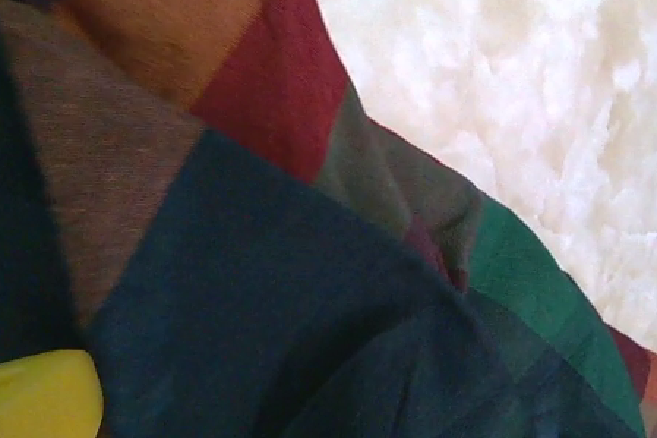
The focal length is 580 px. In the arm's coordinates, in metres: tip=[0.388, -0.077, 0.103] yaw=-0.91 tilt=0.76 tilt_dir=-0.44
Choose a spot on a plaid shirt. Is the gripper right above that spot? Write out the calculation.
Plaid shirt: pixel (288, 344)
Going straight down, the gripper lands at: (239, 297)
Error right in the picture ≈ 0.014 m
Error up in the picture ≈ -0.016 m
Picture right, in the arm's axes = (cos(yaw), sin(yaw)) = (cos(-0.91), sin(-0.91)) = (0.614, -0.790)
Picture up, in the arm's axes = (-sin(yaw), cos(yaw)) = (0.790, 0.614)
Move = error right · picture right + error up · picture up = 0.014 · (0.614, -0.790) + (-0.016) · (0.790, 0.614) = (-0.004, -0.021) m
Goal = tip + move = (0.388, -0.077) + (-0.004, -0.021) = (0.384, -0.098) m
Length of the move = √((-0.004)² + (-0.021)²) = 0.021 m
Lined up (within 0.02 m)? 0.021 ≥ 0.02, so no
